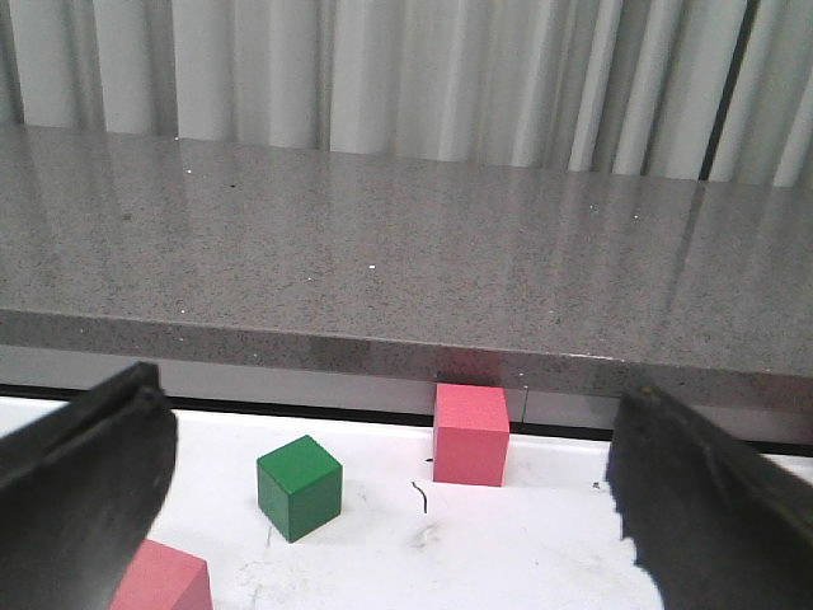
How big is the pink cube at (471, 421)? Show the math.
Actual span ≈ 8.2 cm
Edge pixels: (467, 483), (474, 386)
Span in pixels = sqrt((474 - 467)^2 + (483 - 386)^2) = 97 px
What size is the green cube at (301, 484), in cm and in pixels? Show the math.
Actual span ≈ 7.2 cm
Edge pixels: (261, 508), (338, 463)
Span in pixels = sqrt((338 - 261)^2 + (508 - 463)^2) = 89 px
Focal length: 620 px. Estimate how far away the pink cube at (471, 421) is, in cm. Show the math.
Depth = focal length * actual span / span in pixels = 620 * 8.2 / 97 = 52.4 cm
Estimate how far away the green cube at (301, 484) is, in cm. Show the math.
Depth = focal length * actual span / span in pixels = 620 * 7.2 / 89 = 50.2 cm
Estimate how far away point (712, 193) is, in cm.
105.0
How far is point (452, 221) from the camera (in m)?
0.84
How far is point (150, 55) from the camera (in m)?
1.10
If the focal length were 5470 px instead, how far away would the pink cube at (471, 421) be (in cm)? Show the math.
Depth = focal length * actual span / span in pixels = 5470 * 8.2 / 97 = 462.4 cm
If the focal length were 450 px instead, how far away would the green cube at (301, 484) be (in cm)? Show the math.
Depth = focal length * actual span / span in pixels = 450 * 7.2 / 89 = 36.4 cm
